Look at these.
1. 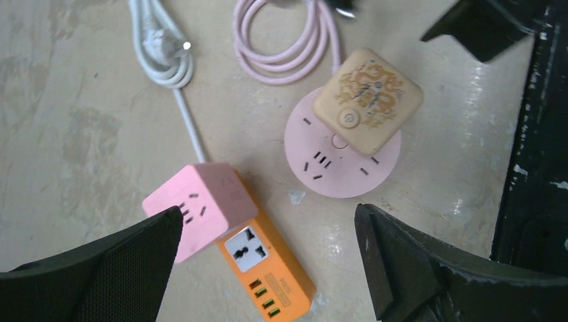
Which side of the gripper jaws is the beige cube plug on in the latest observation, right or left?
right
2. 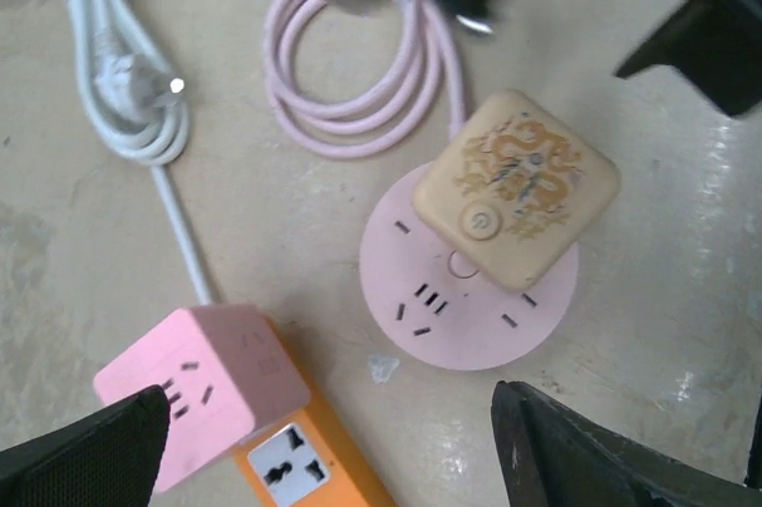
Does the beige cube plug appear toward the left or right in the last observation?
right
